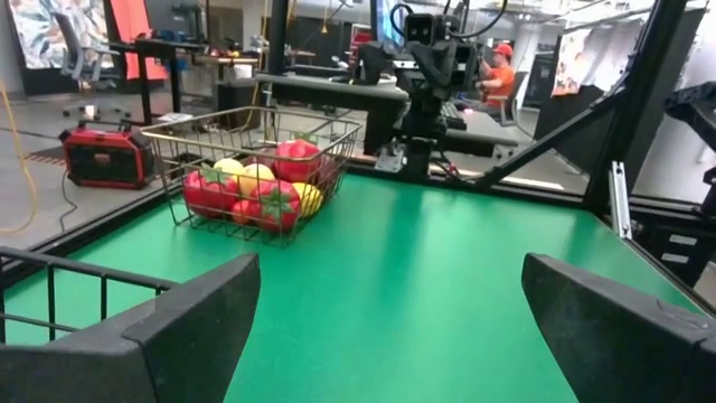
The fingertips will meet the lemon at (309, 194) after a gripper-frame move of 86 millimeters to the left, 108 millimeters down and 399 millimeters forward.
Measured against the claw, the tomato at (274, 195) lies left.
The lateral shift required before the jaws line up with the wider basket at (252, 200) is 152 millimeters to the left.
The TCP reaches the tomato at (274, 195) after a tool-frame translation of 121 millimeters to the left, 90 millimeters down and 338 millimeters forward.
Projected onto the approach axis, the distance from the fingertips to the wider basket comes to 346 millimeters.
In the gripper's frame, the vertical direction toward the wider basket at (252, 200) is down.
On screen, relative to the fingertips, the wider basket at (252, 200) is higher.
